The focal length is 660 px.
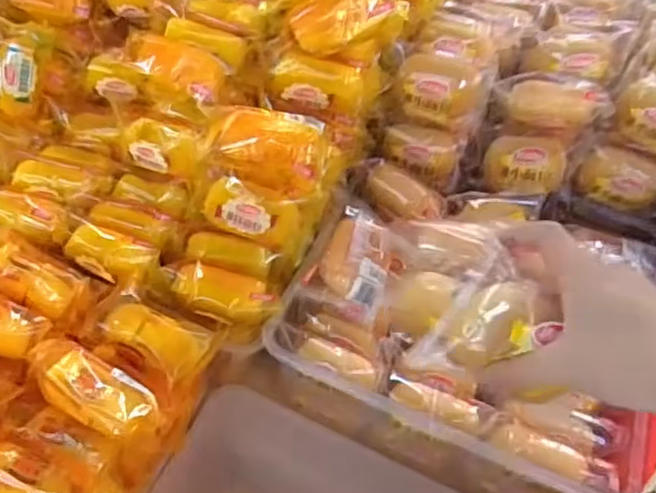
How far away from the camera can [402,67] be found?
61.3cm

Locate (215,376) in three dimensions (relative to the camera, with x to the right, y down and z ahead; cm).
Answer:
(-11.0, 12.6, 63.4)

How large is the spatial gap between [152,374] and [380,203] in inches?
10.38

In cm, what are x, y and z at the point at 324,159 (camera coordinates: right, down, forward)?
(-0.5, -7.1, 55.1)

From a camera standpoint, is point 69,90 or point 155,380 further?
point 69,90

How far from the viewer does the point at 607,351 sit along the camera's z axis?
0.349 meters

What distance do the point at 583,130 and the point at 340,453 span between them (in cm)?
39.5

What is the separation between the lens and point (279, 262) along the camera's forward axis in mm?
584

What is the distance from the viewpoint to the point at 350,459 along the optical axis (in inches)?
27.61

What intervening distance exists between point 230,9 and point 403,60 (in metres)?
0.162

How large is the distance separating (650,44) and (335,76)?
0.993 feet

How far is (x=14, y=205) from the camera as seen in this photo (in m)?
0.580

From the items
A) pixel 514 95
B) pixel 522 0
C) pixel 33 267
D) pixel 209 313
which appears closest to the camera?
pixel 33 267

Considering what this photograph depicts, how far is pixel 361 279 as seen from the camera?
1.839 ft

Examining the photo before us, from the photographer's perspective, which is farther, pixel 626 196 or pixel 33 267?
pixel 626 196

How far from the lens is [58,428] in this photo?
0.462 metres

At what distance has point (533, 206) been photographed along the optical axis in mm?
600

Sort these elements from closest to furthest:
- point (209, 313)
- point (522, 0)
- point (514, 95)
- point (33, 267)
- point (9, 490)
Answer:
point (9, 490) < point (33, 267) < point (209, 313) < point (514, 95) < point (522, 0)

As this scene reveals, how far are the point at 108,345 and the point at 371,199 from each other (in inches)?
10.83

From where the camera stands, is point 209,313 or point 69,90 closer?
point 209,313

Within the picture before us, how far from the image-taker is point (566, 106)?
2.004ft

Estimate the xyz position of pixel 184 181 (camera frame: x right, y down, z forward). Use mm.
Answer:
(-128, -57, 574)

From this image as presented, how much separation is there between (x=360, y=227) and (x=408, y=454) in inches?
8.10
